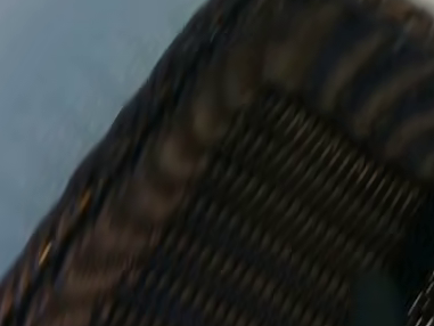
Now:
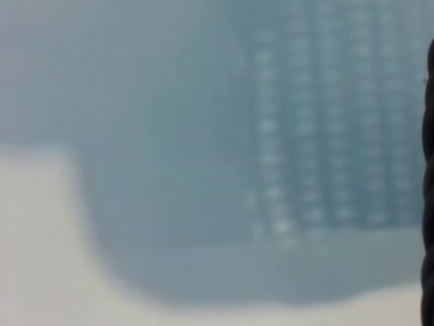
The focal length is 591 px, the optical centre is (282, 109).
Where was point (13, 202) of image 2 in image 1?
out of view
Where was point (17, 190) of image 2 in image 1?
out of view
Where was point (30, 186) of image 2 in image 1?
out of view
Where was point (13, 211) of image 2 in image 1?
out of view
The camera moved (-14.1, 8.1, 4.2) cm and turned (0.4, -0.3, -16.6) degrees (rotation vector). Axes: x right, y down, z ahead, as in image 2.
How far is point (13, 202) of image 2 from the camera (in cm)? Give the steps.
Same point in image 1: out of view, so can't triangulate
Depth by eye ≈ 18.3 cm
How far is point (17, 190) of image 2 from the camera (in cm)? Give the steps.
Same point in image 1: out of view, so can't triangulate
Depth by eye ≈ 18.3 cm
